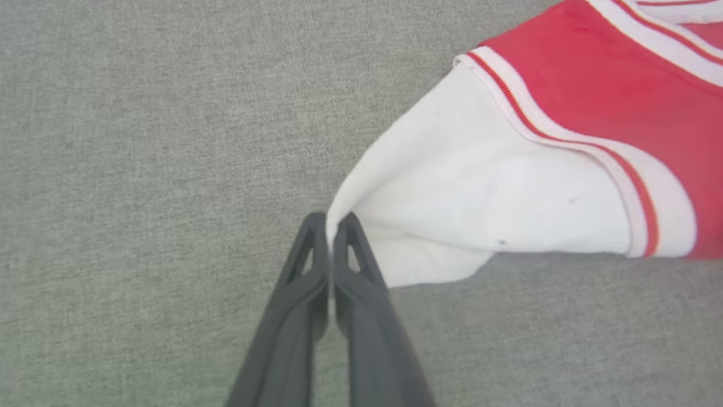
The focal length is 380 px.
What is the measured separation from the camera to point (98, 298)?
141 mm

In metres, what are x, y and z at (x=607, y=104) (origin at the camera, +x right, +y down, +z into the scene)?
(0.110, -0.044, 0.170)

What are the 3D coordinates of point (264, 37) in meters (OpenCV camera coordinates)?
(-0.047, -0.081, 0.182)

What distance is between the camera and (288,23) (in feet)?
0.61

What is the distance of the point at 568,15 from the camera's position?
187mm

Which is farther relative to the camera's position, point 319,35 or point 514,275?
point 319,35

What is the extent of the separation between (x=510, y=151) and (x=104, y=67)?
18.7 centimetres

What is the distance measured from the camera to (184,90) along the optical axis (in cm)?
17.0

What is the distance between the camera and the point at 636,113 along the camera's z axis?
170 millimetres

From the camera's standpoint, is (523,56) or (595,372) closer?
(595,372)

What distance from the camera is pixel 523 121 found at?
0.530 feet

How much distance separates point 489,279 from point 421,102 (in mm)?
76

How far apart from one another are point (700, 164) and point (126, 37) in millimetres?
268

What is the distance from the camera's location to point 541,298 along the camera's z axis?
0.497 feet

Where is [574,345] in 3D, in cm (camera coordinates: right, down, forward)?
(8.2, 5.5, 14.8)

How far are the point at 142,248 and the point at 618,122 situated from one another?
20.7 centimetres

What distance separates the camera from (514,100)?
0.540ft

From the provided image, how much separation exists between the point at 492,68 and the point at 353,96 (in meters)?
0.06

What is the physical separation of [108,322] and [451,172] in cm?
14.0

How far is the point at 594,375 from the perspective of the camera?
146 mm

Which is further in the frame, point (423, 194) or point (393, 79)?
point (393, 79)
